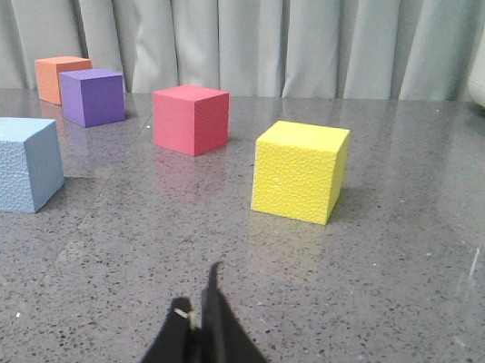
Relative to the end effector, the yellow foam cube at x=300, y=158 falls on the right.
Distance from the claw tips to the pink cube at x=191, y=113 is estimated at 369 mm.
